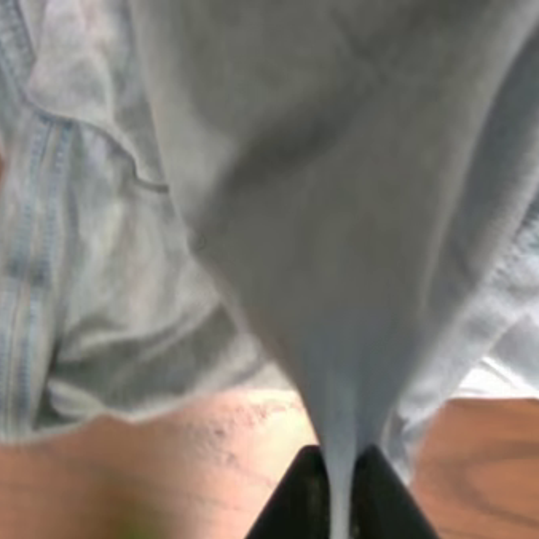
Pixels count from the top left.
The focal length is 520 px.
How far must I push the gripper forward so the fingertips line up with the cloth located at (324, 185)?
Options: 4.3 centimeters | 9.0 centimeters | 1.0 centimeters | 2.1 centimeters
9.0 centimeters
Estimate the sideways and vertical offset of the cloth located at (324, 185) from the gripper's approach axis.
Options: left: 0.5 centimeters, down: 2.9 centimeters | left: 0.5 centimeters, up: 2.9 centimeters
left: 0.5 centimeters, up: 2.9 centimeters
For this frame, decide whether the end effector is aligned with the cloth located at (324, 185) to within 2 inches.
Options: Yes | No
Yes
